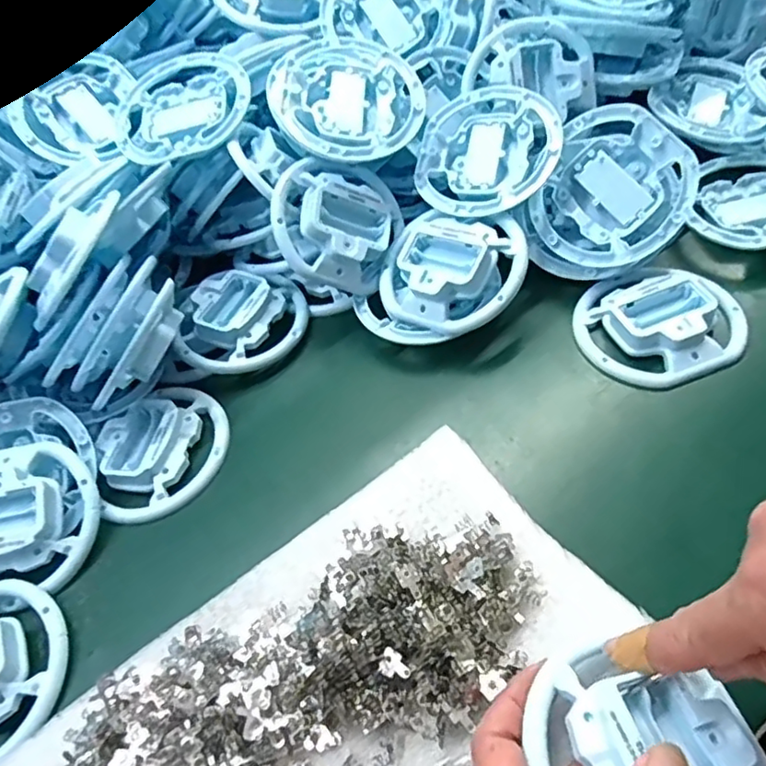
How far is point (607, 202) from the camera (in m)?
0.411
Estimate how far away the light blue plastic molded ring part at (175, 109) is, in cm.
45.2
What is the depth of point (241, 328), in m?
0.441
